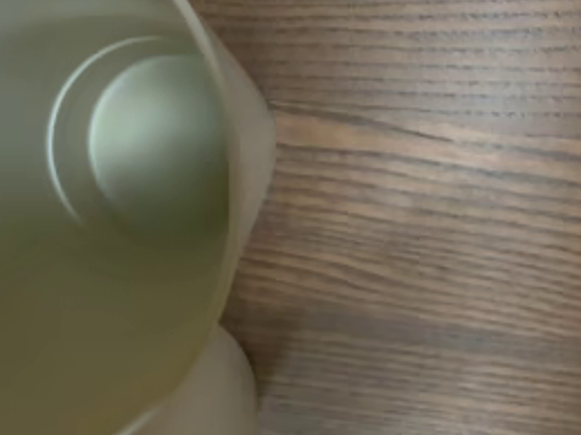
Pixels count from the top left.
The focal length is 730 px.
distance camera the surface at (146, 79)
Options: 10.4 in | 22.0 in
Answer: 10.4 in
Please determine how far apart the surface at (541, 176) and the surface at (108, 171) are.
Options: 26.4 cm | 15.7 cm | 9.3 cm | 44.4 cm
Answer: 15.7 cm
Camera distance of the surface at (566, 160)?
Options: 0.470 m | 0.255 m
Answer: 0.255 m
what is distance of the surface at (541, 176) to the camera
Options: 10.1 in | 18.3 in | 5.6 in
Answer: 10.1 in
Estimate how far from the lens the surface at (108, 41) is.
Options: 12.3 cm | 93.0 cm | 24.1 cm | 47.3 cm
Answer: 24.1 cm
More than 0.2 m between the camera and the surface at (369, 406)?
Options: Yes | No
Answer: Yes
